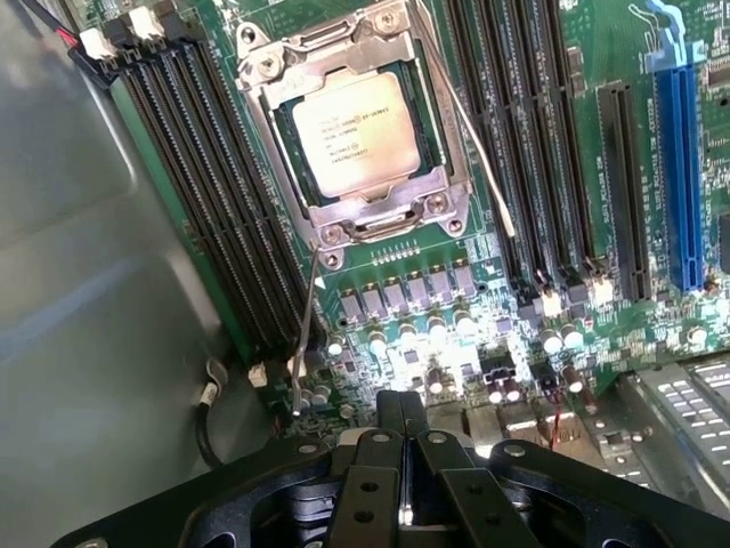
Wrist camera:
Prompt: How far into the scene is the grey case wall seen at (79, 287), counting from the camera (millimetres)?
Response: It's about 145 mm away.

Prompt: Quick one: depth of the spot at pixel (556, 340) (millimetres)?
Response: It's 201 mm away.

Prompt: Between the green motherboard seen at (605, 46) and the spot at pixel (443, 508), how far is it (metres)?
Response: I'd say 0.166 m.

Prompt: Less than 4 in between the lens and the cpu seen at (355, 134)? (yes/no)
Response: No

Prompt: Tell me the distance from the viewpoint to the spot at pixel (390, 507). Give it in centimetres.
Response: 7.8 cm.

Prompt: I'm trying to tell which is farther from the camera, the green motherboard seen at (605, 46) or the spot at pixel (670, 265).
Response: My answer is the spot at pixel (670, 265).

